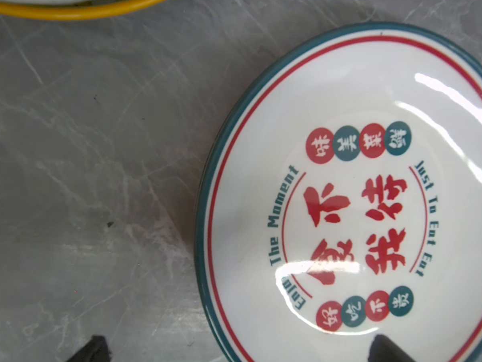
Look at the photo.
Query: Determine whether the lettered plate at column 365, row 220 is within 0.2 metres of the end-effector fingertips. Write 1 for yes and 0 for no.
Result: 1
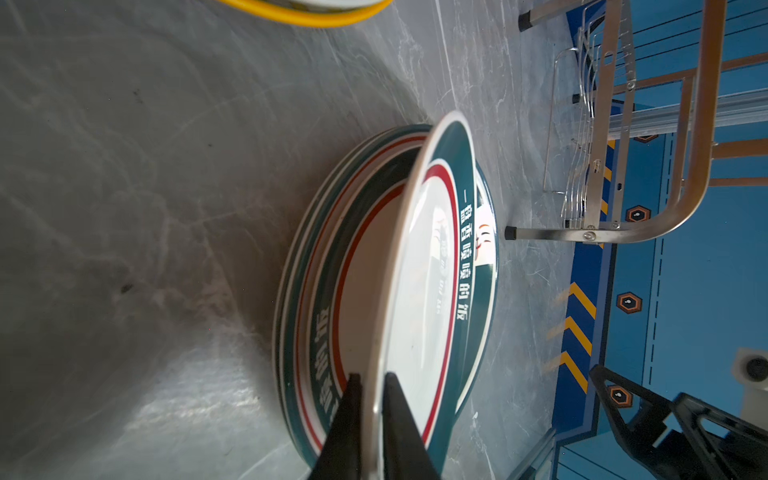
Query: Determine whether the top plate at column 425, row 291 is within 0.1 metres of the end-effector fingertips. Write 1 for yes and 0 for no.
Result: 1
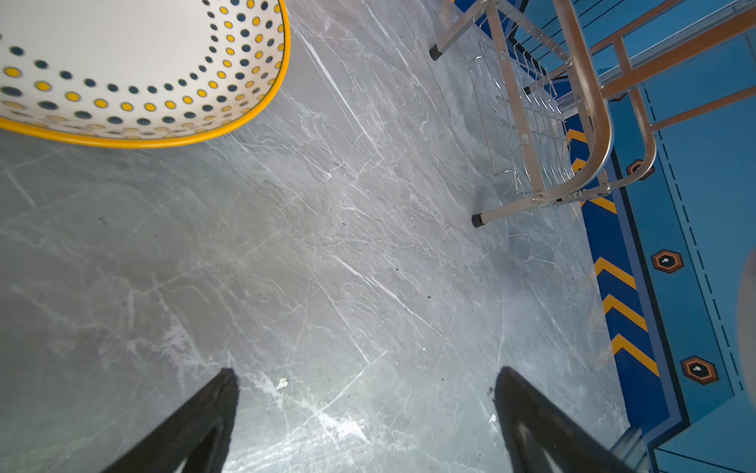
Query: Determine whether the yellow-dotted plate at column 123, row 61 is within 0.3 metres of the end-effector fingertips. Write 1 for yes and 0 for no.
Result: 1
